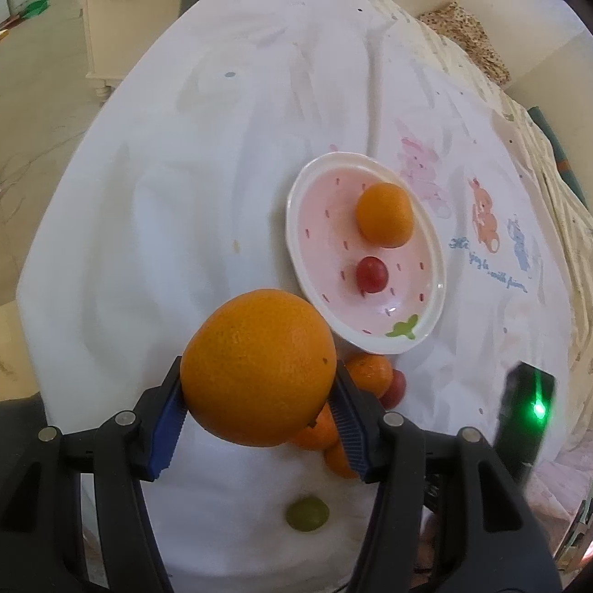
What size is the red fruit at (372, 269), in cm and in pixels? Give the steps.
True size ≈ 3.2 cm
Edges: (372, 256), (372, 293)
Apparent size = 293 - 256 = 37 px
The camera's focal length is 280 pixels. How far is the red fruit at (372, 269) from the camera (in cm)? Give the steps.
Depth = focal length × true size / apparent size = 280 × 3.2 / 37 = 24.2 cm
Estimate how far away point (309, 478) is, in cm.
18.7
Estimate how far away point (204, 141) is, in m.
0.192
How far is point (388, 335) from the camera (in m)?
0.234
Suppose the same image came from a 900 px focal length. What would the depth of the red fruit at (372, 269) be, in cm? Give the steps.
Depth = focal length × true size / apparent size = 900 × 3.2 / 37 = 77.8 cm
